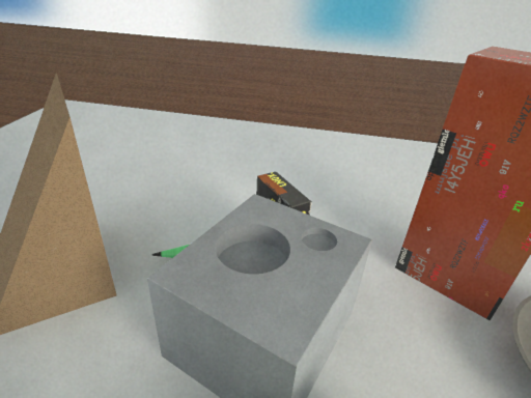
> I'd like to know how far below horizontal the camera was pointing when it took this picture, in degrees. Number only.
33
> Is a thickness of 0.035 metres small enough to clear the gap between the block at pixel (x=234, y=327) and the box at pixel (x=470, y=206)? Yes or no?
Yes
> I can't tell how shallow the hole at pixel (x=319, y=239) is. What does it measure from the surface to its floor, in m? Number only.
0.006
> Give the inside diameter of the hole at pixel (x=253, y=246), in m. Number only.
0.050
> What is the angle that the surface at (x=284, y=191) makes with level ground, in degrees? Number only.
1
